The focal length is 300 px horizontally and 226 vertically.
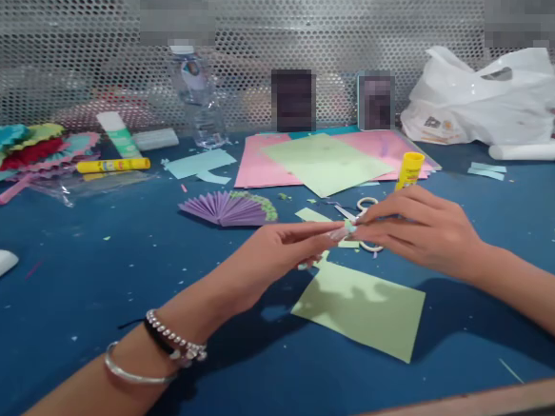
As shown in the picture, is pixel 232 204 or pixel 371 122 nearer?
pixel 232 204

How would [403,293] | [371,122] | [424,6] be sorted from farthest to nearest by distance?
[424,6], [371,122], [403,293]

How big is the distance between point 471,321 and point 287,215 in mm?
239

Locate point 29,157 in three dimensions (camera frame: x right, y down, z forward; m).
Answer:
(-0.401, -0.113, 0.536)

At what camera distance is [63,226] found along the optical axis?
1.418 feet

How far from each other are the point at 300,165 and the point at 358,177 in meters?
0.10

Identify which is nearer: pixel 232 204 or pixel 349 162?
pixel 232 204

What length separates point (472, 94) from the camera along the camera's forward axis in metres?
0.40

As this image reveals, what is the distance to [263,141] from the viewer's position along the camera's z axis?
0.59m

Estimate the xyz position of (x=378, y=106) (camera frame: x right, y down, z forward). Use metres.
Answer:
(0.206, -0.273, 0.556)

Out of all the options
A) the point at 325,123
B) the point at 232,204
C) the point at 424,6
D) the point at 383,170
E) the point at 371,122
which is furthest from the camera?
the point at 424,6

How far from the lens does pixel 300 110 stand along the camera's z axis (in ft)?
1.93

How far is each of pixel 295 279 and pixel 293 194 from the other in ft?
0.54

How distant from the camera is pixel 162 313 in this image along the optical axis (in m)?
0.24

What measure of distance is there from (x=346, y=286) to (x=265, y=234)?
0.377ft

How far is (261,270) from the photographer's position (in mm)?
241

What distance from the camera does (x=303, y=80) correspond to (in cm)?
54.9

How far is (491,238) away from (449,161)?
21.7 centimetres

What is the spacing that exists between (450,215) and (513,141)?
1.374 feet

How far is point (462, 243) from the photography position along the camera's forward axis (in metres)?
0.21

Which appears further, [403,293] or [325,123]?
[325,123]

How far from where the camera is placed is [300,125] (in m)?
0.60

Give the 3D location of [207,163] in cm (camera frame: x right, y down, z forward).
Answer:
(-12.0, -10.4, 53.2)
